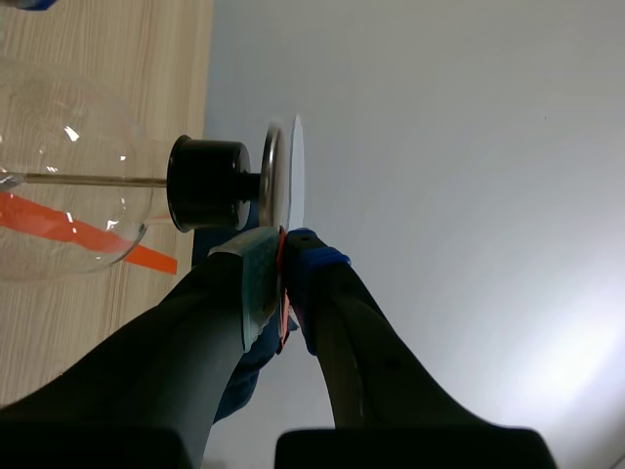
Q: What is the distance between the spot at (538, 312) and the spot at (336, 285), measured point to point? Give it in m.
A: 1.388 m.
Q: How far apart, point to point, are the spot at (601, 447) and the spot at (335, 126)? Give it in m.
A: 1.953 m.
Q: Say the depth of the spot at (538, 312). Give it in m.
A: 1.250 m.
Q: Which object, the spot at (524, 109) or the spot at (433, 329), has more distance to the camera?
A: The spot at (433, 329).
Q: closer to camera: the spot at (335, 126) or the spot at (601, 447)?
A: The spot at (335, 126).
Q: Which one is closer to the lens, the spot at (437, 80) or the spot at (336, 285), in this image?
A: The spot at (336, 285).
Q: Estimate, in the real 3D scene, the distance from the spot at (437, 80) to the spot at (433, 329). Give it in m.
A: 0.819 m.
